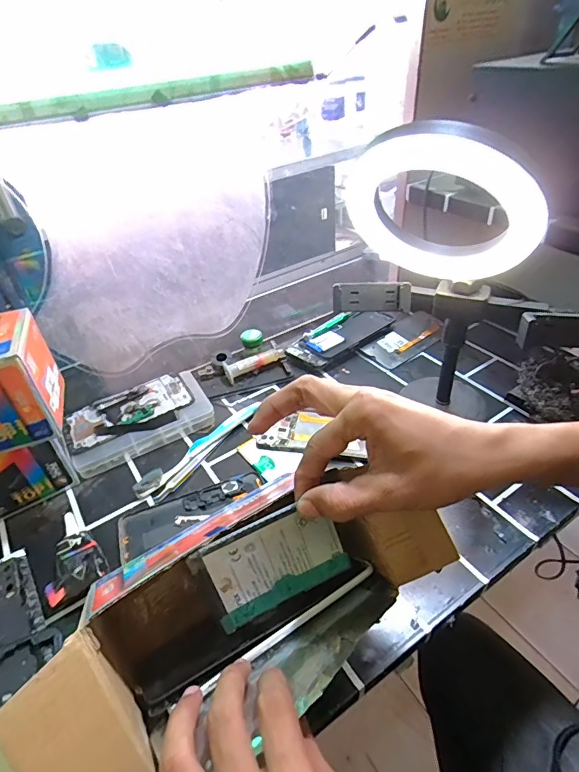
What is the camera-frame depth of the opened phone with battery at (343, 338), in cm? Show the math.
Edges: (296, 364), (393, 316)
Physical size across the view ≈ 16.3 cm
Size in the image = √((393 - 296)² + (364 - 316)²) = 108 px
Focal length ≈ 440 px
Distance = focal length × physical size / size in the image = 440 × 16.3 / 108 = 66.4 cm
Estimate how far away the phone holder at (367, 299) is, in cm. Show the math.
Edges: (332, 298), (411, 297)
Physical size across the view ≈ 8.0 cm
Size in the image = √((411 - 332)² + (298 - 297)²) = 79 px
Distance = focal length × physical size / size in the image = 440 × 8.0 / 79 = 44.6 cm
